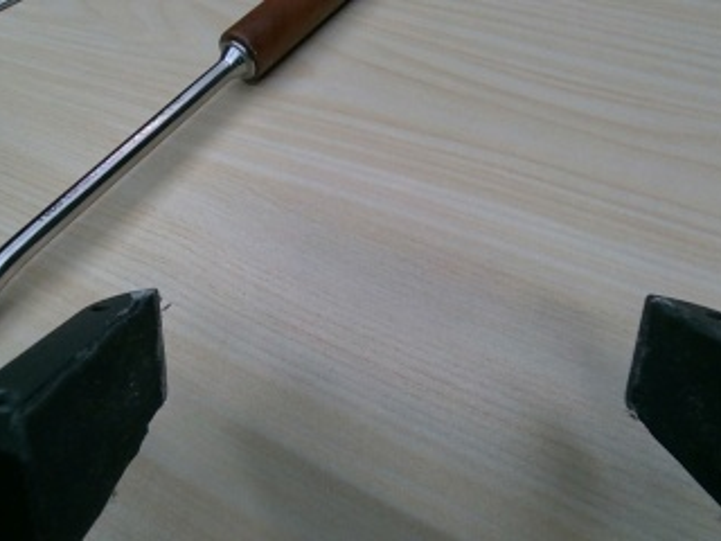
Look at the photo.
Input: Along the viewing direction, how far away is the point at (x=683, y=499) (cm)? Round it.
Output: 10 centimeters.
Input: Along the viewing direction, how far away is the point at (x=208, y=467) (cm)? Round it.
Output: 11 centimeters.
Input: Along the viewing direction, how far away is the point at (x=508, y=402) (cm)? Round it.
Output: 11 centimeters.
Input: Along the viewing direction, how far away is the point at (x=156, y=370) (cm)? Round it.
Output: 8 centimeters.
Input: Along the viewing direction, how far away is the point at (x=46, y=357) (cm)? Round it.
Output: 6 centimeters.
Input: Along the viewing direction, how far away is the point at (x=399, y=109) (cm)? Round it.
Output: 16 centimeters.
